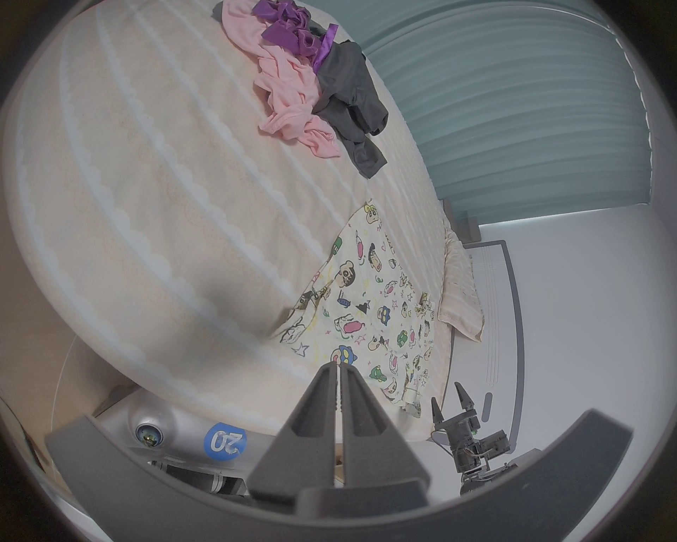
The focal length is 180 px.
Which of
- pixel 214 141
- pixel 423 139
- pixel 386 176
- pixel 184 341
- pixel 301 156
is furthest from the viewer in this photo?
pixel 423 139

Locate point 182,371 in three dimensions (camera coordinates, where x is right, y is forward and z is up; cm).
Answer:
(-14.4, 12.4, -9.3)

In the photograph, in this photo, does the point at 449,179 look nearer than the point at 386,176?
No

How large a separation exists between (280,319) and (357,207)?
26.0cm

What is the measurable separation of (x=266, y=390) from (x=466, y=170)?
5.960 ft

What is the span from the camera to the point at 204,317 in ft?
0.49

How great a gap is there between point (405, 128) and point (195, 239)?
1.18m

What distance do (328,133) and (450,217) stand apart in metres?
1.63

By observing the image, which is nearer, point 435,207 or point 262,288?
point 262,288

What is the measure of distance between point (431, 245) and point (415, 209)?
22.4 cm

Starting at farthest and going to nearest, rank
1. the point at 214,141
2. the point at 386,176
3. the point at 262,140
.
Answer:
the point at 386,176 > the point at 262,140 > the point at 214,141

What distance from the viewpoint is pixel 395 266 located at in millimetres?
456

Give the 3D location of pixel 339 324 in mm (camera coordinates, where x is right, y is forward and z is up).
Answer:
(2, 264, -79)

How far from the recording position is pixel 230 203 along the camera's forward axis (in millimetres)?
177

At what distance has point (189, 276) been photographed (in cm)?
14.2

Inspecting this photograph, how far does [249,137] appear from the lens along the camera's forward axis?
0.637ft

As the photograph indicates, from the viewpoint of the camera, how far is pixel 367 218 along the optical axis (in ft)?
1.22

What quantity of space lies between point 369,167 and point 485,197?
1.62 metres

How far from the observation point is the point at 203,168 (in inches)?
6.05

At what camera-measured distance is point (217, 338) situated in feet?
0.51

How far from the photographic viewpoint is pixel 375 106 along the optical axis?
12.42 inches

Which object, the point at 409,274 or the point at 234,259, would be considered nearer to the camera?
the point at 234,259

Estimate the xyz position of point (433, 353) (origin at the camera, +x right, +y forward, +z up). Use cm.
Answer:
(42.6, 71.3, -36.5)
